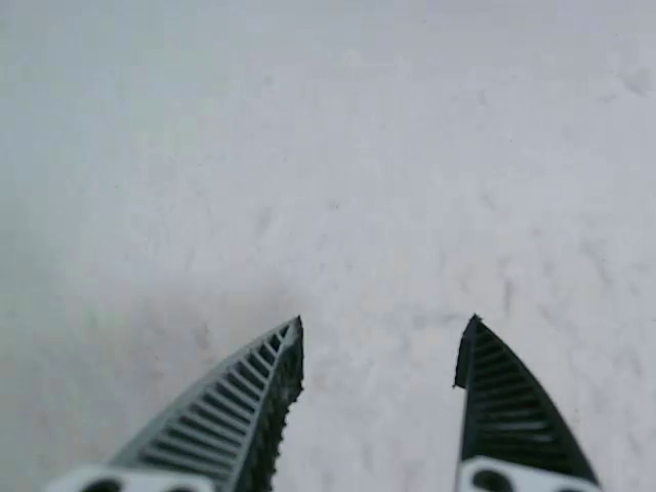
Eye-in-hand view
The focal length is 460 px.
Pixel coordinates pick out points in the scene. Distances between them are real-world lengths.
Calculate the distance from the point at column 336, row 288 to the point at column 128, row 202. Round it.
Around 4 in
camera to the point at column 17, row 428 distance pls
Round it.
Around 6 in
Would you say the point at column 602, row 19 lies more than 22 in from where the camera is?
No
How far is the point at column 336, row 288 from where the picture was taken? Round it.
Around 7 in
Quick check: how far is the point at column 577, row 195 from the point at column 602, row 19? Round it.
Around 5 in
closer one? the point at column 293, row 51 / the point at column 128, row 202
The point at column 128, row 202
